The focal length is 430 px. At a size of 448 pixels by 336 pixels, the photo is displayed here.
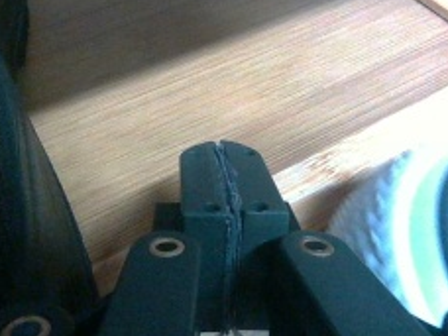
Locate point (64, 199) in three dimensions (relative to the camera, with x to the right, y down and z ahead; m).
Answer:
(-0.044, 0.009, 0.112)

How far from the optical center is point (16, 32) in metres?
0.14

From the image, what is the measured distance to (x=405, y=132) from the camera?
0.14 meters

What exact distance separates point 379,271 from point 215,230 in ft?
0.11

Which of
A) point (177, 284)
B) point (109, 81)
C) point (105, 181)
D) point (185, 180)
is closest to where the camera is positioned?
point (177, 284)

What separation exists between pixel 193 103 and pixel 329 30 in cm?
6.5

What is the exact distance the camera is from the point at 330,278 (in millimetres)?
65

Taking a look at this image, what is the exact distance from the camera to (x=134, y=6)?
0.17 meters

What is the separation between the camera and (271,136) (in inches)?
5.35

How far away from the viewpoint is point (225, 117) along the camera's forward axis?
139 millimetres

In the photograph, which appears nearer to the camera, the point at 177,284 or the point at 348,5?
the point at 177,284

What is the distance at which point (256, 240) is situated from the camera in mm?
77

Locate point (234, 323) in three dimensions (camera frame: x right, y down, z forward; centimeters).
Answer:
(0.2, 3.0, 8.3)

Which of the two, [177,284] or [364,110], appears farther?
[364,110]

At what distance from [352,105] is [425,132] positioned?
0.02 meters

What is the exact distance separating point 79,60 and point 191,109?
46 millimetres

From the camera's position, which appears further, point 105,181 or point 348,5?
point 348,5

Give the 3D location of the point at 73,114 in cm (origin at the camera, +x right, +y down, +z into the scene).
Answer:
(-4.9, -1.7, 13.3)

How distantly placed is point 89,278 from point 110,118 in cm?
6.1

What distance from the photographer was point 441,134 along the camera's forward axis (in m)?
0.14

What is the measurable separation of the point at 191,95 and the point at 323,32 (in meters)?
0.06

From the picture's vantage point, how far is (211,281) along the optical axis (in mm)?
79

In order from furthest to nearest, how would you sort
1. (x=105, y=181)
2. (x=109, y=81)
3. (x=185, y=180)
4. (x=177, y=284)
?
1. (x=109, y=81)
2. (x=105, y=181)
3. (x=185, y=180)
4. (x=177, y=284)
